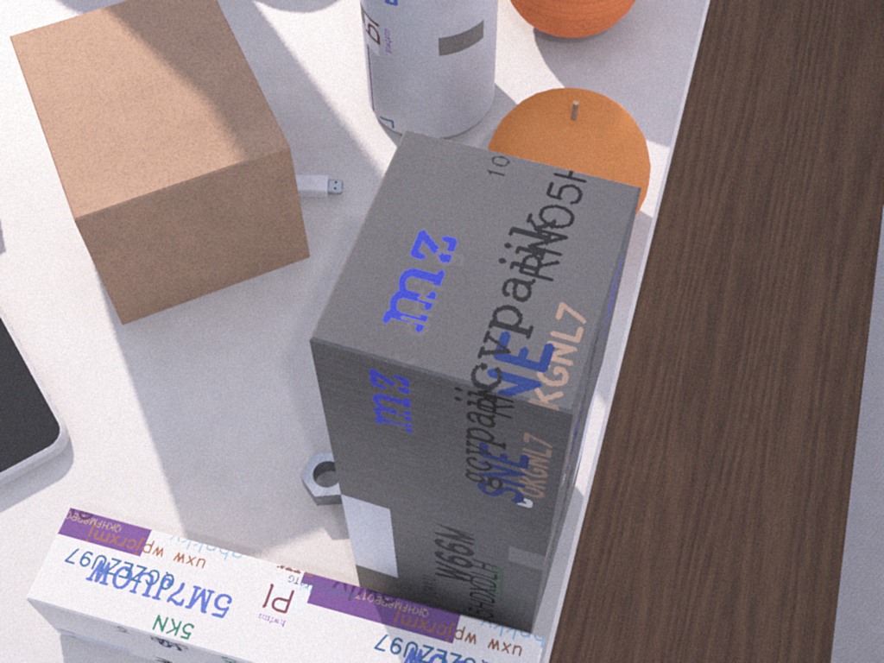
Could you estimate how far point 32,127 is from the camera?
595 millimetres

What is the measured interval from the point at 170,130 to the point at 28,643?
0.711 feet

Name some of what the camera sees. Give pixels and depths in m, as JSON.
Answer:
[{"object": "box", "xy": [469, 370], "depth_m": 0.286}]

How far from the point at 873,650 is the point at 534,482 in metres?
0.931

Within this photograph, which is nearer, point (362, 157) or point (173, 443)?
point (173, 443)

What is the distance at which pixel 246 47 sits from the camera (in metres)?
0.624

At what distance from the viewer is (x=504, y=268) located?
0.302m

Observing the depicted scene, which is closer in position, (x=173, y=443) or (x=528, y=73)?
(x=173, y=443)

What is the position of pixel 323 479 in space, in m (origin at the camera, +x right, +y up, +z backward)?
(-0.051, -0.063, -0.490)

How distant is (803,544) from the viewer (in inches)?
52.94

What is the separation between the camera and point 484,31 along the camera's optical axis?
538 mm

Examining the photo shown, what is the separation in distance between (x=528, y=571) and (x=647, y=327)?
1.152 m

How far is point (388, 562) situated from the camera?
1.367 ft

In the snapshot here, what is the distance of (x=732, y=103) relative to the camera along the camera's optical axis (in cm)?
170.7

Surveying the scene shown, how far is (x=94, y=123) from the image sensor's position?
1.604 feet

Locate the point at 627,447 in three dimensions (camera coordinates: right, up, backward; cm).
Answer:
(22.8, -14.3, -141.2)

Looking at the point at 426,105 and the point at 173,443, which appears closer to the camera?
the point at 173,443

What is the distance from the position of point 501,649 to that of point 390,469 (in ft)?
0.338
